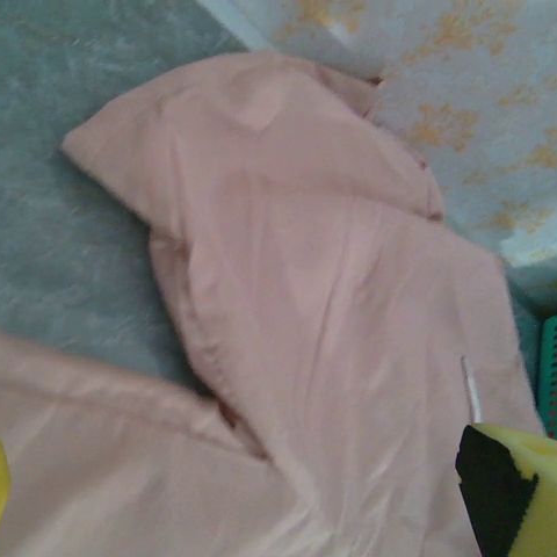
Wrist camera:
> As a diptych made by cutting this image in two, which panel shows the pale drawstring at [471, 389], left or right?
right
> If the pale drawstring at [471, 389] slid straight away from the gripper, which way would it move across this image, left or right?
right
